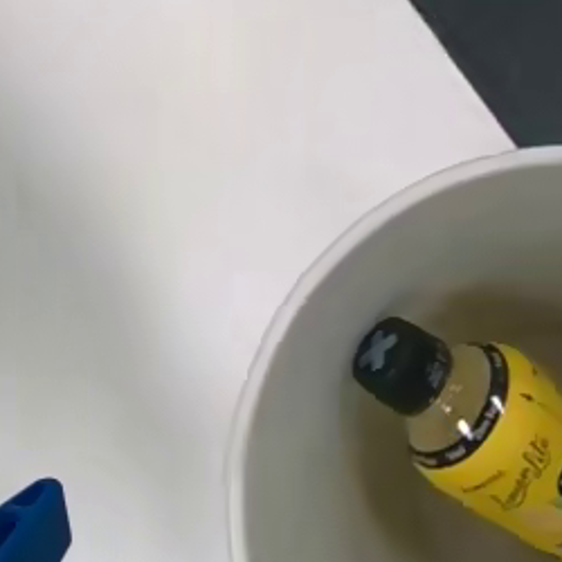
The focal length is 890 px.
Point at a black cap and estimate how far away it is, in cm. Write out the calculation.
Pixel: (401, 365)
Endpoints: (362, 340), (440, 389)
Apparent size = √((440 - 362)² + (389 - 340)²) = 92 px
Real size ≈ 3.4 cm
Distance from the camera = focal length × real size / apparent size = 890 × 3.4 / 92 = 32.9 cm
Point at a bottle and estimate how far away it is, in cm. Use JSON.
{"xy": [491, 430], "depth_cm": 33.1}
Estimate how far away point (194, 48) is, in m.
0.58
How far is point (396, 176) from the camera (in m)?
0.54
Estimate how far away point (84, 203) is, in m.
0.56
